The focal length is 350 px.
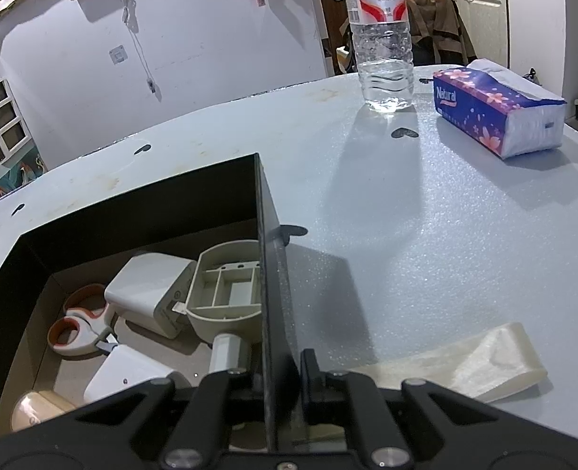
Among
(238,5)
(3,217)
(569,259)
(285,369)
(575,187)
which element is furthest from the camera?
(238,5)

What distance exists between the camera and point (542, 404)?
0.378ft

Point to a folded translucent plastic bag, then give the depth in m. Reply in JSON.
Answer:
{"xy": [467, 362], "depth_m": 0.140}

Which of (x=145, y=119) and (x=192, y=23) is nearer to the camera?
(x=192, y=23)

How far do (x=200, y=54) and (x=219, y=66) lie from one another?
0.255 feet

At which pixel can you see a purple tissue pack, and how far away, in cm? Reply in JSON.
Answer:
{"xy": [498, 106], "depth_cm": 23.7}

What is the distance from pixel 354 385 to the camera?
8.3cm

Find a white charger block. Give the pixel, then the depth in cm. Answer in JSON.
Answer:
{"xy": [150, 294], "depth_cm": 18.4}

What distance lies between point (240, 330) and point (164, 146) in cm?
35.8

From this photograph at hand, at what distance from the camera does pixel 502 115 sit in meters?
0.234

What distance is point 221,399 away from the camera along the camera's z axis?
0.248 feet

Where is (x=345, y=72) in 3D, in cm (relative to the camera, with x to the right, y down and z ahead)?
(19.8, -57.8, 113.9)

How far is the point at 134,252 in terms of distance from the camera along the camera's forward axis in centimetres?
22.9

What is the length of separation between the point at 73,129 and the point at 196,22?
586 millimetres

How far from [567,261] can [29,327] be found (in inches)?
14.40

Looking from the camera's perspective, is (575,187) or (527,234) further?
(575,187)

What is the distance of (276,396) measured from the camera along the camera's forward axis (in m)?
0.086

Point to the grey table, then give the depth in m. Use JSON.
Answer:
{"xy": [424, 225], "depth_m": 0.222}

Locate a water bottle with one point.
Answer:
(382, 31)

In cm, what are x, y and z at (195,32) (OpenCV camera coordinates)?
(-29.8, -66.1, 97.4)

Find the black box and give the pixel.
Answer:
(266, 272)

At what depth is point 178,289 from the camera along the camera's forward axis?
188mm

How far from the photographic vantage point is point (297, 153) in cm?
33.5
